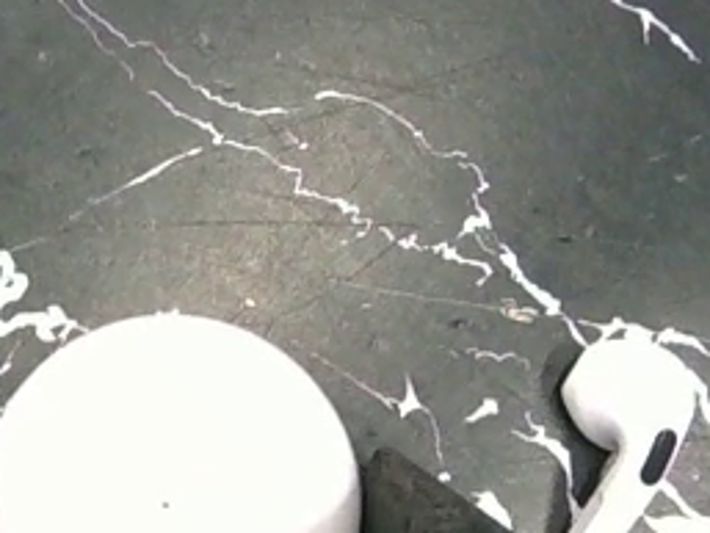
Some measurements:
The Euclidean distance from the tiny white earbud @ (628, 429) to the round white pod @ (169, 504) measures 63 mm.
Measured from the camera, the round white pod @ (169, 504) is 124 mm away.
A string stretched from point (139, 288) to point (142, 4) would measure 43 mm.
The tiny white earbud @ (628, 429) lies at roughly 150 mm from the camera.
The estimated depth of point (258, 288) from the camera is 156 mm.
